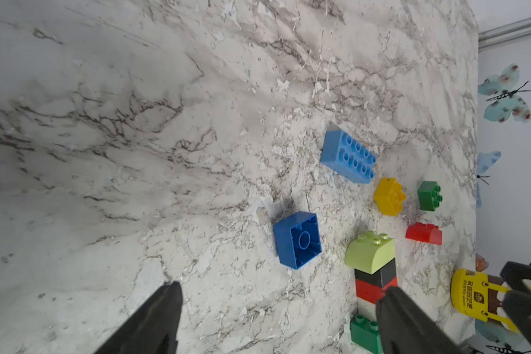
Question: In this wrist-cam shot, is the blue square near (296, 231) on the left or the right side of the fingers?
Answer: The answer is right.

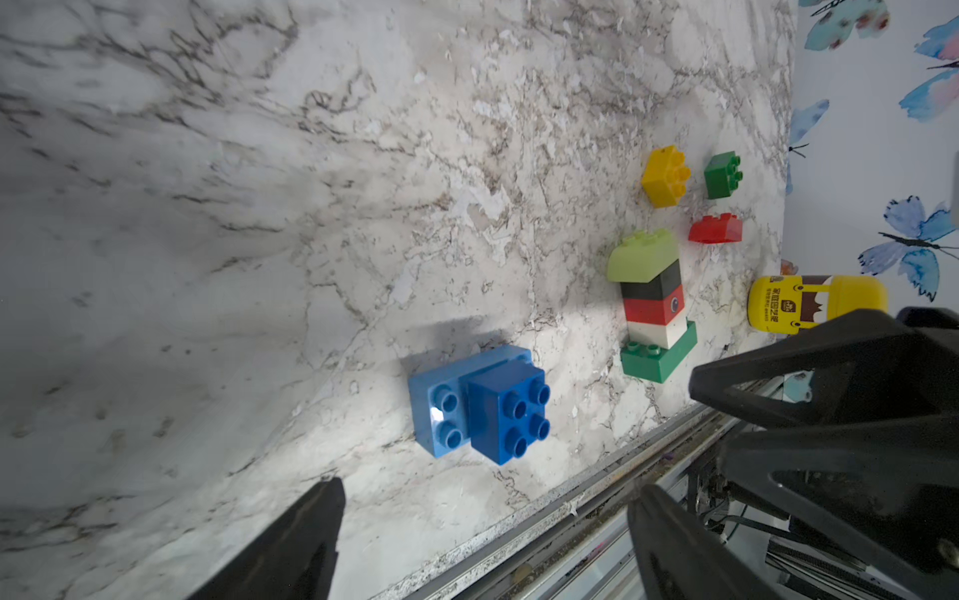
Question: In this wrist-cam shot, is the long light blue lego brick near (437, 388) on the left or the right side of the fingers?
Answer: The answer is left.

